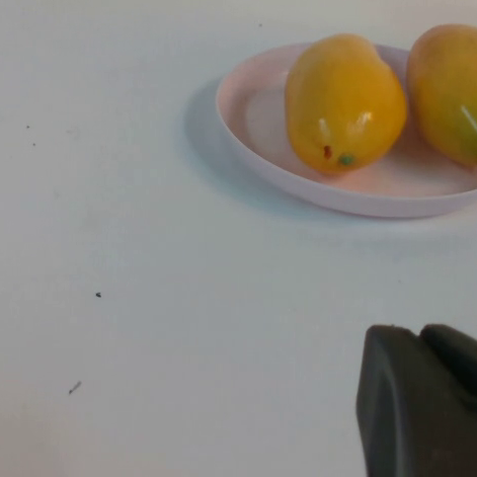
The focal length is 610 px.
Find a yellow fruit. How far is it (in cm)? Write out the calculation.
Position in the image: (345, 97)
Edges: (286, 121), (399, 84)
Size in the image = sqrt((399 - 286)**2 + (121 - 84)**2) = 119 px
Real size ~ 6.3 cm
Distance from the camera = focal length * real size / size in the image = 610 * 6.3 / 119 = 32.3 cm
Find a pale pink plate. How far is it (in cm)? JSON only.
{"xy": [415, 182], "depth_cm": 34.8}
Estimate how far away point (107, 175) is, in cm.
35.2
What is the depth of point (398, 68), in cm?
42.5
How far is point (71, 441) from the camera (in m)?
0.228
